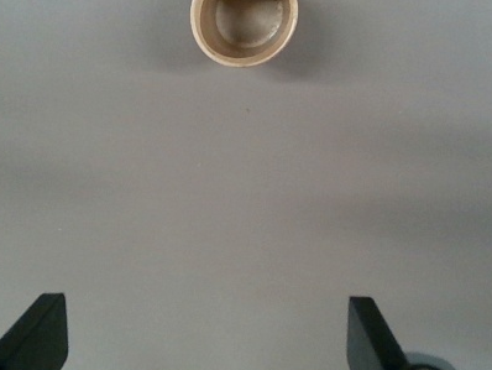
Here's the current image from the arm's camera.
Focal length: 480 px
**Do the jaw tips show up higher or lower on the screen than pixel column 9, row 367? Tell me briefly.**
In the 2D image, the jaw tips appear higher than pixel column 9, row 367.

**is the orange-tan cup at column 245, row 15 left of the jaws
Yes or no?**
No.

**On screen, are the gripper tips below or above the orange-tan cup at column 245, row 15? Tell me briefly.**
The gripper tips appear below the orange-tan cup at column 245, row 15 in the picture.

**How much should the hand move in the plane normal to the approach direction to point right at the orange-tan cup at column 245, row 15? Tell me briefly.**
It's 15 millimeters right and 140 millimeters up.

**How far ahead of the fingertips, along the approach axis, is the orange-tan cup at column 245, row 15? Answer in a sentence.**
Projected onto the approach axis, the distance from the fingertips to the orange-tan cup at column 245, row 15 comes to 334 millimeters.

